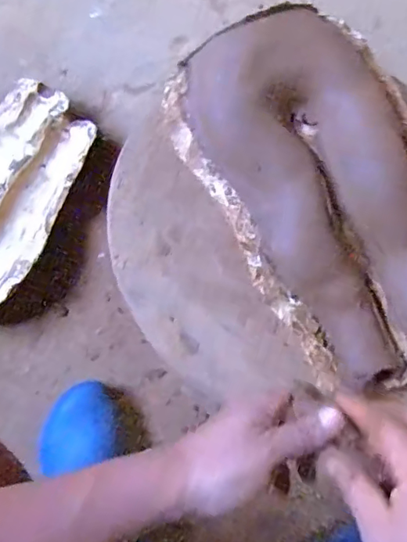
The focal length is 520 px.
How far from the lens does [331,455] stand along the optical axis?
38.2cm

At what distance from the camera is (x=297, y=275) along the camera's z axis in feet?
1.549

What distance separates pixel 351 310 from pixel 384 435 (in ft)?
0.479

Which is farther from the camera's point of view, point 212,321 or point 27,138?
point 27,138

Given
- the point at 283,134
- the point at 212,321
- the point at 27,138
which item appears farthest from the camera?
the point at 27,138

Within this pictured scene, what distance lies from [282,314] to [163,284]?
121mm

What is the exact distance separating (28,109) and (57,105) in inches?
1.78

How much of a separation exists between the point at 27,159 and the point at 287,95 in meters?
0.445

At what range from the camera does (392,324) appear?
491mm

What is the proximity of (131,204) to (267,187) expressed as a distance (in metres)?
0.147

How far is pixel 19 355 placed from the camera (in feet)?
2.549

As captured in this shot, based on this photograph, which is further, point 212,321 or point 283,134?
point 212,321

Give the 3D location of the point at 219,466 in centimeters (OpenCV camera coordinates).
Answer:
(1.0, 13.0, 37.1)

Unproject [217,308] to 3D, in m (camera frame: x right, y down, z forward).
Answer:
(0.014, 0.035, 0.516)

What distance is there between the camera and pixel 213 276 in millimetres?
528

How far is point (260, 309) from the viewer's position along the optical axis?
519mm

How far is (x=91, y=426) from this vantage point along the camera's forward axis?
0.728 metres

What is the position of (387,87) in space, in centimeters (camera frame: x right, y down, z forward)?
(18.1, -18.1, 50.2)

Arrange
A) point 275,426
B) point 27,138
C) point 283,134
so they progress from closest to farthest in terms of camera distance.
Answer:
point 275,426, point 283,134, point 27,138

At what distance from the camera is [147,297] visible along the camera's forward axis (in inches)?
20.08

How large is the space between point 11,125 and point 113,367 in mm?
402

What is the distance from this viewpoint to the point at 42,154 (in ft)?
2.513
